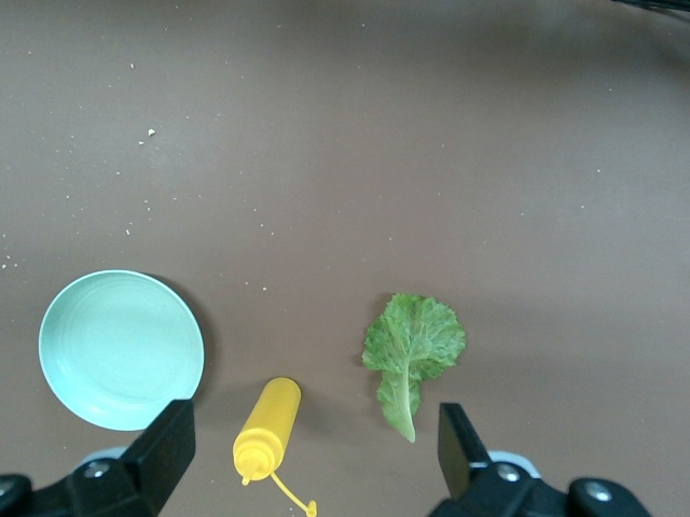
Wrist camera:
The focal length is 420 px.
<question>What lateral correction lines the TCP up with the mint-green plate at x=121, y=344?</question>
<answer>It's 26.8 cm to the left.</answer>
<question>The mint-green plate: how far in front of the fingers, along the direction the hand points?</question>
<answer>Around 34.6 cm to go.</answer>
<question>Q: in the gripper's own frame, how should the end effector translate to align with the yellow squeeze bottle?</question>
<answer>Go 6.4 cm to the left and 12.7 cm down.</answer>
<question>On which side, left or right, of the fingers is the leaf?</question>
<answer>Pretty sure it's right.</answer>
